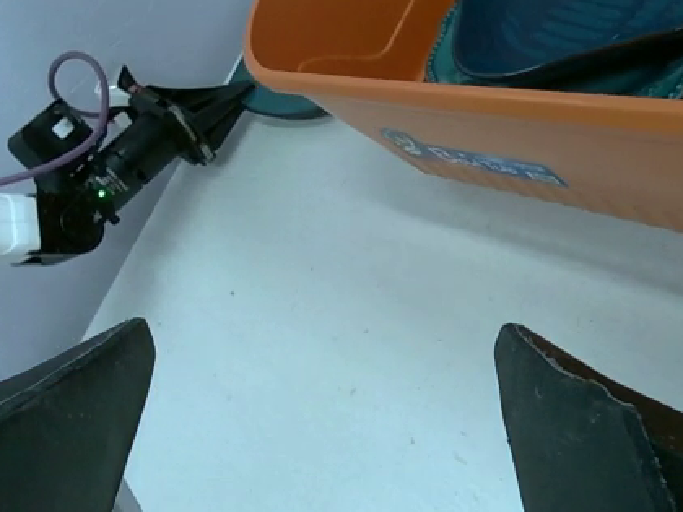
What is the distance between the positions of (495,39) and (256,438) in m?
0.34

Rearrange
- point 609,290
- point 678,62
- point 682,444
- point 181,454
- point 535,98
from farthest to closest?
point 181,454 > point 609,290 > point 678,62 > point 535,98 > point 682,444

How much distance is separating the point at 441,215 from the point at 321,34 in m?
0.15

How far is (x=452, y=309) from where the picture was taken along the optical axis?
42.5 cm

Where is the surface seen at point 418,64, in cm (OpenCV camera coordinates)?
(6.0, -14.9, 49.5)

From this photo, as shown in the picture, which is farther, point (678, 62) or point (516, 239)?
point (516, 239)

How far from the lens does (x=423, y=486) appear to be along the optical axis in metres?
0.39

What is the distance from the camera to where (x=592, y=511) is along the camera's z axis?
9.1 centimetres

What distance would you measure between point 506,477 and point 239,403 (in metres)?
0.26

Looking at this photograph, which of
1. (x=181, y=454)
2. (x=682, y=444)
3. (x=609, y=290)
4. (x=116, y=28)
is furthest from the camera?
(x=116, y=28)

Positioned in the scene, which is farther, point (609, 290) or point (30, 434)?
point (609, 290)

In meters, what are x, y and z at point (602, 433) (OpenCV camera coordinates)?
(0.037, 0.025, 0.088)

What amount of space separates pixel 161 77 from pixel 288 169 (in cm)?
28.1

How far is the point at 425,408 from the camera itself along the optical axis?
0.41 meters

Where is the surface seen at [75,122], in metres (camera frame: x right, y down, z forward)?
(-0.260, -0.130, 0.626)

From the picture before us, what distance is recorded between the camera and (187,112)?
2.155ft

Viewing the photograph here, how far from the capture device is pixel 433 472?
385 millimetres

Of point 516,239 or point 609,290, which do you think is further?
point 516,239

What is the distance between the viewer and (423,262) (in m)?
0.46

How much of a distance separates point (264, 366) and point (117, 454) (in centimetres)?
41.2

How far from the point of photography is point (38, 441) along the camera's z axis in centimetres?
9.5

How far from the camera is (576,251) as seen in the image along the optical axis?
0.38 m

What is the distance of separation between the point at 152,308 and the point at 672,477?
0.69 meters
